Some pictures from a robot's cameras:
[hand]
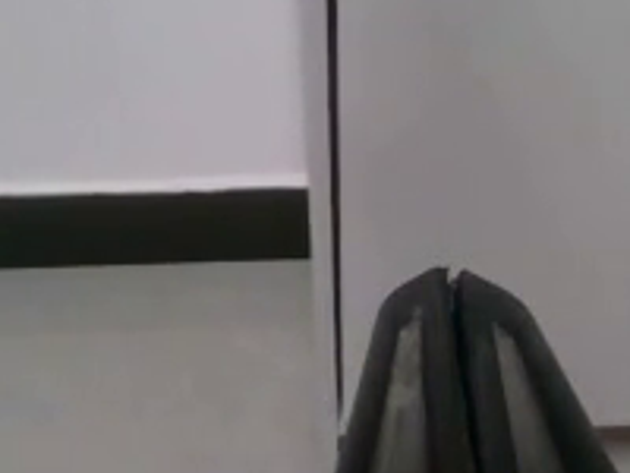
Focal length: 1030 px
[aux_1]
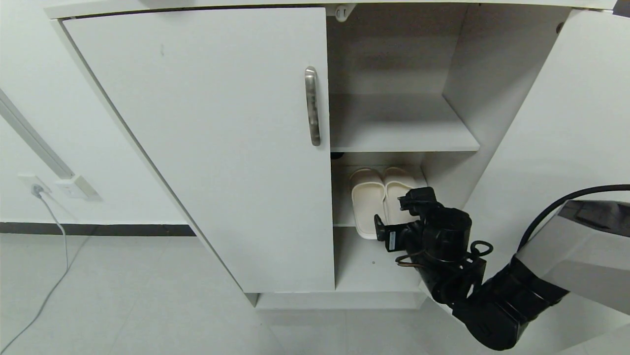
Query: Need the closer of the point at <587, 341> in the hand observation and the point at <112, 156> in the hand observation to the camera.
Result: point at <587, 341> in the hand observation
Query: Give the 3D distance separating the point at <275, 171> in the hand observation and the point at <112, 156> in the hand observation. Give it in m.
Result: 0.126
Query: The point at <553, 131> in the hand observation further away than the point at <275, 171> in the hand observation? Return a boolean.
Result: False
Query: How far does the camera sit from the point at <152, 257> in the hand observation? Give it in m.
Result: 0.857
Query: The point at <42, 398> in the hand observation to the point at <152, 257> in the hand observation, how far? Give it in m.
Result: 0.150
